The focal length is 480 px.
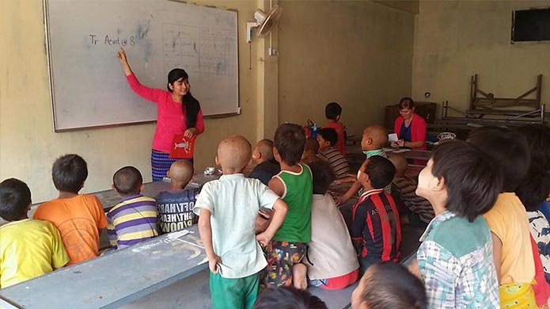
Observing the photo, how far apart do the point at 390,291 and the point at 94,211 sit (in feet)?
5.35

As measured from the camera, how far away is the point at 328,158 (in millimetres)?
3994

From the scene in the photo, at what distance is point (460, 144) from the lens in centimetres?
135

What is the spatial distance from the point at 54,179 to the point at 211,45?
2941 mm

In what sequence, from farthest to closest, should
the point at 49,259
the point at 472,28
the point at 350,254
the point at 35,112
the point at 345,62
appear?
the point at 472,28, the point at 345,62, the point at 35,112, the point at 350,254, the point at 49,259

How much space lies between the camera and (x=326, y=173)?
251 cm

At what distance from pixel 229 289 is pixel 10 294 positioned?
2.67 ft

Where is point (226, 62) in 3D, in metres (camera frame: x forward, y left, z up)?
(5.17, 0.52, 0.98)

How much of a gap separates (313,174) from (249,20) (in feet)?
11.1

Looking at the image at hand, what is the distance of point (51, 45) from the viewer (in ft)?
11.6

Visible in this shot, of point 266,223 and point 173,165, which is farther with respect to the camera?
point 173,165

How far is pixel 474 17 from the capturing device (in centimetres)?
912

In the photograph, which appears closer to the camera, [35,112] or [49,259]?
[49,259]

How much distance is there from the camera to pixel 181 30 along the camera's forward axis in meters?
4.58

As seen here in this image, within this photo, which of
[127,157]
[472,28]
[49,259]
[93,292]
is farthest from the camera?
[472,28]

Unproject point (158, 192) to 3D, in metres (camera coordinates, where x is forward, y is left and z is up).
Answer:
(3.12, 0.75, -0.24)

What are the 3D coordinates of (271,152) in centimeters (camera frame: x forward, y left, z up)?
(307, 3, 1)

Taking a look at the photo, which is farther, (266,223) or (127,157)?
(127,157)

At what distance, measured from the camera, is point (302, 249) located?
245 centimetres

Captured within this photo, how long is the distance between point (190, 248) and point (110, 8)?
2582mm

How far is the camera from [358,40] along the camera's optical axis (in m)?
7.72

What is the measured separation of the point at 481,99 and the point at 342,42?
11.6 feet

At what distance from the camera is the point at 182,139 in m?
3.69
